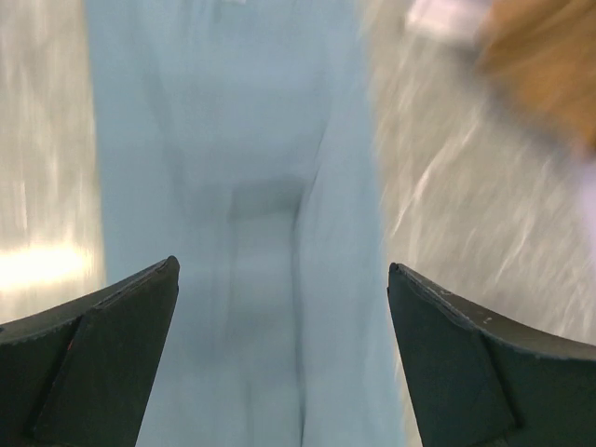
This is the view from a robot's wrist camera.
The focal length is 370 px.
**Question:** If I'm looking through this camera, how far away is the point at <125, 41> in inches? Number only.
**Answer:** 11.8

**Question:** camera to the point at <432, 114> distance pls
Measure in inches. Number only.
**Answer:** 18.1

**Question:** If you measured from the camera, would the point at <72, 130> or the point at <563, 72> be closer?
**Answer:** point at <72, 130>

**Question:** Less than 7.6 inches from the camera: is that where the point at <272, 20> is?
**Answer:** nope

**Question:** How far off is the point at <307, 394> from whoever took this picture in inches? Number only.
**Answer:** 13.3

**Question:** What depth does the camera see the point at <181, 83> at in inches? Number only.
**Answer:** 12.5

